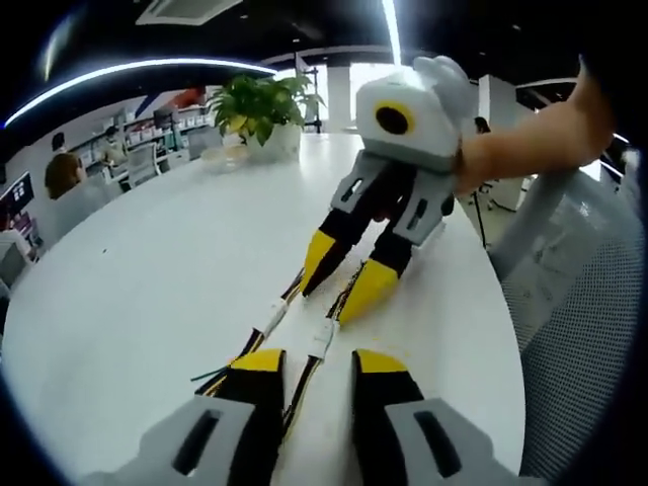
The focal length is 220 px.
Q1. What distance is the spot at <404, 145> from the camera at?
A1. ~12.9 cm.

Q2. For the log: distance between the spot at <444, 328> and the spot at <156, 288>?
A2. ~28.9 cm.

Q3. Can you tell how far the spot at <444, 328> is from the camera?
A3. ~14.5 cm.

Q4. Verify: the spot at <463, 99> has smaller depth from the camera than the spot at <429, 262>. Return a boolean.
A4. True

Q5. Looking at this photo, what's the depth of the spot at <403, 313>?
A5. ~16.3 cm.

Q6. Which of these two is further from the camera: the spot at <374, 253>, the spot at <156, 288>?
A6. The spot at <156, 288>.

Q7. Estimate, in the real 3D scene, the distance from the spot at <429, 262> to the spot at <403, 313>.
A7. ~8.3 cm.

